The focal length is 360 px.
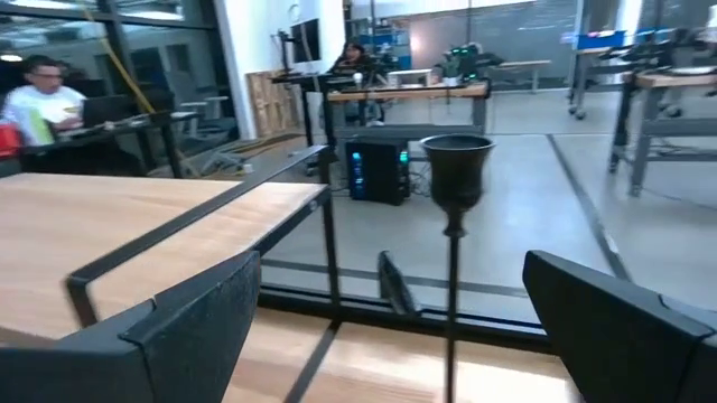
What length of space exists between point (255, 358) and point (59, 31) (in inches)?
166.37

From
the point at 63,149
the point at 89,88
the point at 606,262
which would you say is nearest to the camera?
the point at 606,262

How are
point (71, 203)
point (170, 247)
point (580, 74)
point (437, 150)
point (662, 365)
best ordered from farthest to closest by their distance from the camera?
point (580, 74) → point (71, 203) → point (170, 247) → point (437, 150) → point (662, 365)

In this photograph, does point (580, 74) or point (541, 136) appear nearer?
point (541, 136)

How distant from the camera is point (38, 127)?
189.7 centimetres

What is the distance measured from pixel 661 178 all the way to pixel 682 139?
0.331m

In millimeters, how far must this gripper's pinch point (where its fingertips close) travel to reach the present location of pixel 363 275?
1893

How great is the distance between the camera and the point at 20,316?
16.4 cm

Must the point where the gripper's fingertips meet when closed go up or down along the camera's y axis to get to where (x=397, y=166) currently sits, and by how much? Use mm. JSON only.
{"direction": "up", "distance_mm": 282}

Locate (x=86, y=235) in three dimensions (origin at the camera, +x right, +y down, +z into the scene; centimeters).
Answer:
(-19.0, 2.3, 24.4)

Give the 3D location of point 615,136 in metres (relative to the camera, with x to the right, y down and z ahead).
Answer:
(2.107, -0.554, 3.033)

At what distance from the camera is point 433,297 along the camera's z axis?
1751mm

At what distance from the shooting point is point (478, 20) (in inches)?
209.35

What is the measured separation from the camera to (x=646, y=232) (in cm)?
218.0

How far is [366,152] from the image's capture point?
9.157 feet

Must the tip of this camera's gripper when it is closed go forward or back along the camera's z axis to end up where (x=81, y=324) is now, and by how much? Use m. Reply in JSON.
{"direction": "forward", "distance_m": 0.018}

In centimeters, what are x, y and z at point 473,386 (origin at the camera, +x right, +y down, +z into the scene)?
(8.5, 14.6, 28.5)

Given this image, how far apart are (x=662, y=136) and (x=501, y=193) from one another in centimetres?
112.1

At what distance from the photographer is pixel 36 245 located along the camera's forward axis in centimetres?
23.5

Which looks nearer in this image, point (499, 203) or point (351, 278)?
point (351, 278)

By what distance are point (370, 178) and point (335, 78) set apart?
97.9cm

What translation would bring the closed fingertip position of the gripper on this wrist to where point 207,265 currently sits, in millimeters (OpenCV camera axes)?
(-95, 16, 85)

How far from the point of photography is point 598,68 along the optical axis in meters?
4.914

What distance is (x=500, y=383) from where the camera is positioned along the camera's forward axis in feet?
0.936

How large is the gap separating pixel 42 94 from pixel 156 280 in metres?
2.939

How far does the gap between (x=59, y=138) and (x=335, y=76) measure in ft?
6.532

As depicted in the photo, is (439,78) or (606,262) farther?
(439,78)
